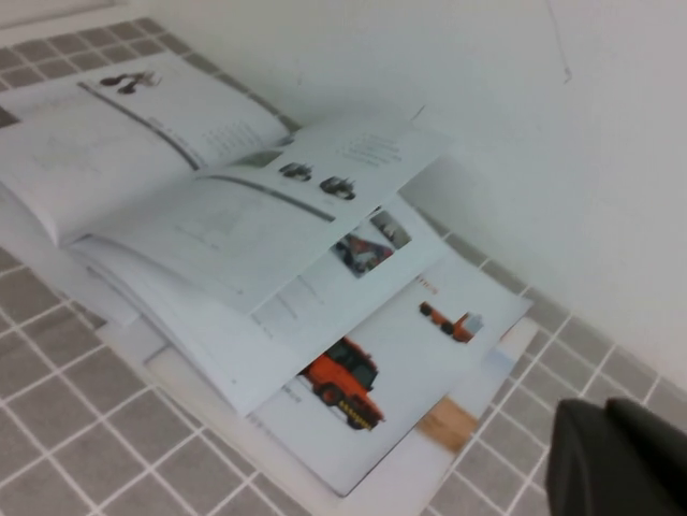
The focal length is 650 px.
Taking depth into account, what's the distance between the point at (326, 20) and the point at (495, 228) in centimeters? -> 26.0 centimeters
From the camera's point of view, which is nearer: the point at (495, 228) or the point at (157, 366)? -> the point at (157, 366)
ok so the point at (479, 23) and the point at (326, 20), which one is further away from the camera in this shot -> the point at (326, 20)
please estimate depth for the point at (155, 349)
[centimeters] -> 46.1 centimeters
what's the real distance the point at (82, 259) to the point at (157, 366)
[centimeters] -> 10.6 centimeters
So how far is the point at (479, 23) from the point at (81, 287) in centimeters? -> 38.0 centimeters
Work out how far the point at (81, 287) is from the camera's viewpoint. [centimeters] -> 48.0 centimeters
